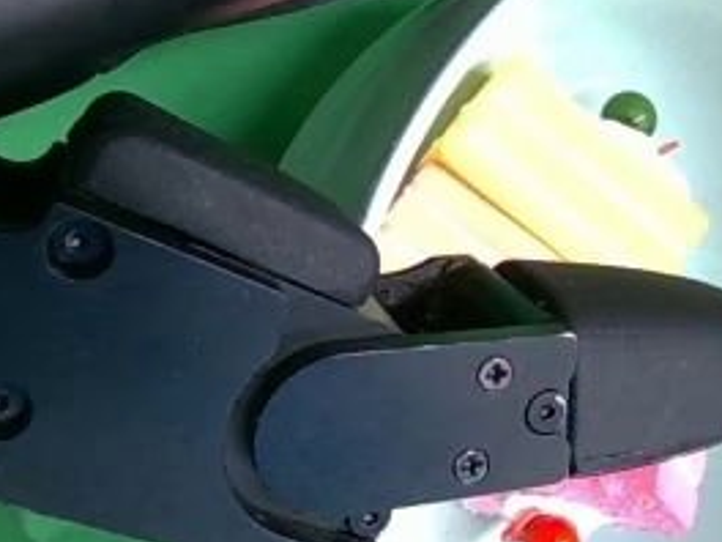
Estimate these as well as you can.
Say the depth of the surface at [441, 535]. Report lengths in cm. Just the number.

27.6

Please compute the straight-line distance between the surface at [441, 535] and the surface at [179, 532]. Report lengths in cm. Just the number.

19.0

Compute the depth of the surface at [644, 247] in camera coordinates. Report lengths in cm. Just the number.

25.7

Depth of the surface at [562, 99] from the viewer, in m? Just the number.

0.241

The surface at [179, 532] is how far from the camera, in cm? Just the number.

9.4

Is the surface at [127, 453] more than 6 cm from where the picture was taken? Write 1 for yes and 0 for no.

1

